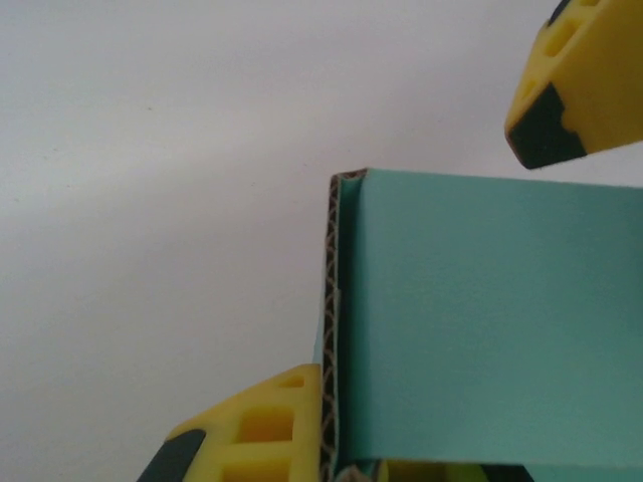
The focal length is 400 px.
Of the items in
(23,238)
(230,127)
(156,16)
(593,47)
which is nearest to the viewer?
(593,47)

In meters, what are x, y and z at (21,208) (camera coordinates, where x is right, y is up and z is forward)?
(-0.126, 0.014, 0.166)

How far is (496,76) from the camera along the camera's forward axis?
1.118ft

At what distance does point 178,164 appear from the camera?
20.0 centimetres

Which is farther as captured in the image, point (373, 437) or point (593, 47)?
point (593, 47)

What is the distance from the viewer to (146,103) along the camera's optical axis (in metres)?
0.225

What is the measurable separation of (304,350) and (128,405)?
0.063 meters

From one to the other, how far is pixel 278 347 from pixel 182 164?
109 mm

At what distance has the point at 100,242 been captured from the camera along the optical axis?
163mm

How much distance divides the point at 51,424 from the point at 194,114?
169 millimetres

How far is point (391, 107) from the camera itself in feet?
0.901

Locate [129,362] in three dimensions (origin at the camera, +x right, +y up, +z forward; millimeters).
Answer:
(-66, -42, 136)

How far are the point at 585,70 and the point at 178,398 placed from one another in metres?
0.150

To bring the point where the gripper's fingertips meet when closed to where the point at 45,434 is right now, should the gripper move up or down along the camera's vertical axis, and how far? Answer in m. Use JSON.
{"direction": "down", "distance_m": 0.024}

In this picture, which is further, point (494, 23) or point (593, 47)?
point (494, 23)

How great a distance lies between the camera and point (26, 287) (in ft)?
0.474

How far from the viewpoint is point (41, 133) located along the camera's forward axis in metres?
0.195

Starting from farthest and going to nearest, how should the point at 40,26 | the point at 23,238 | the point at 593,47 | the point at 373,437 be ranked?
1. the point at 40,26
2. the point at 23,238
3. the point at 593,47
4. the point at 373,437

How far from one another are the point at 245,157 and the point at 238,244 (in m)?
0.060

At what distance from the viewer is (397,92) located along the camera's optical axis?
0.290 meters

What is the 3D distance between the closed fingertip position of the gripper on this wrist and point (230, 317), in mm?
71

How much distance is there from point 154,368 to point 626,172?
33.0cm

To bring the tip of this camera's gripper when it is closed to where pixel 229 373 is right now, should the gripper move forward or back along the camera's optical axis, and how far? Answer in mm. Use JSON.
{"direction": "forward", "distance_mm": 47}

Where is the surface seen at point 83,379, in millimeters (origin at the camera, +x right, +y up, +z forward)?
(-78, -46, 129)

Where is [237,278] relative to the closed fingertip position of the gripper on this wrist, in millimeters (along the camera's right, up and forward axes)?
(-36, 19, 72)

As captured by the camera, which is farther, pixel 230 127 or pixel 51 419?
pixel 230 127

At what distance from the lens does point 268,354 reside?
0.483 ft
